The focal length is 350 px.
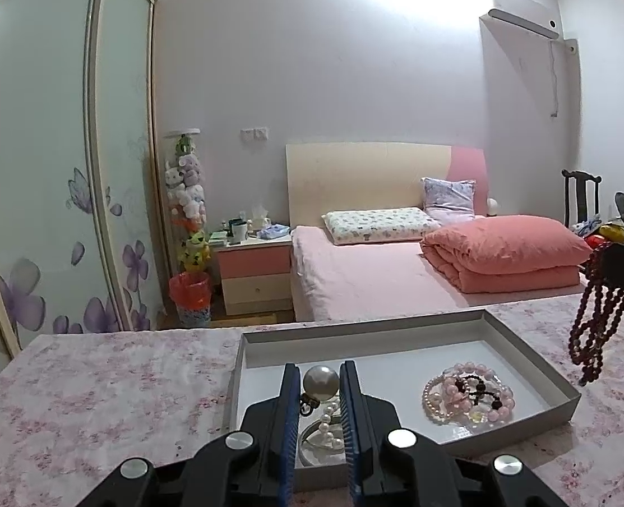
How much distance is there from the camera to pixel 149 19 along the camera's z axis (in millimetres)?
1775

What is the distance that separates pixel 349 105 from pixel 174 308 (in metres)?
1.808

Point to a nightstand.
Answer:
(253, 271)

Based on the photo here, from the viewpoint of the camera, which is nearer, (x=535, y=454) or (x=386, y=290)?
(x=535, y=454)

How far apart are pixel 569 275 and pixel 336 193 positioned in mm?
1522

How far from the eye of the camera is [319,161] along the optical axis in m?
2.234

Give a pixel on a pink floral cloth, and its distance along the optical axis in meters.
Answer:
(96, 426), 0.274 meters

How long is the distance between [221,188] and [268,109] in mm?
619

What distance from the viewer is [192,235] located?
212.2cm

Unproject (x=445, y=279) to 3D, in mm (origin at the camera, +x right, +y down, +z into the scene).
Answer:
(585, 104, 1432)

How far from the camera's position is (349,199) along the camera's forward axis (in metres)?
2.304

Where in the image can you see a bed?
[377, 271]

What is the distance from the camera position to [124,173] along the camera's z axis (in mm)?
1644

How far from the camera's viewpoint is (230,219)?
2313 mm

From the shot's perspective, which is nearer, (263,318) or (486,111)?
(263,318)

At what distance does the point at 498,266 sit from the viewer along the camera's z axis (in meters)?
1.204

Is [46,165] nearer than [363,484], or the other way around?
[363,484]

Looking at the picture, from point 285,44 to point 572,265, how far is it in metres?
2.146

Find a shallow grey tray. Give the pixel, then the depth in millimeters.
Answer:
[516, 358], 347 millimeters

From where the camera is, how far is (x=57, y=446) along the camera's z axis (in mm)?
236

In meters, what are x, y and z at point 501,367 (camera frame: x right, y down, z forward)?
(0.225, 0.131, 0.350)
